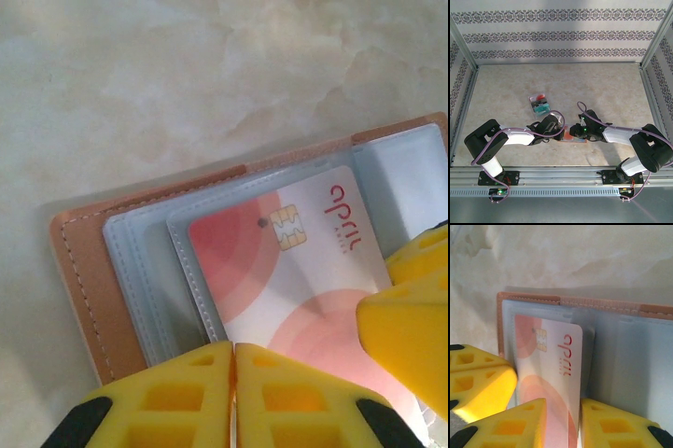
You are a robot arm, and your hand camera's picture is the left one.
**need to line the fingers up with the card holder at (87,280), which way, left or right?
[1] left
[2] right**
1

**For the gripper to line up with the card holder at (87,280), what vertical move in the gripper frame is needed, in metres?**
up by 0.020 m

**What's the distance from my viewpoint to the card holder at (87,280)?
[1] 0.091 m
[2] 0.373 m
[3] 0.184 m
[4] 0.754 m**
1

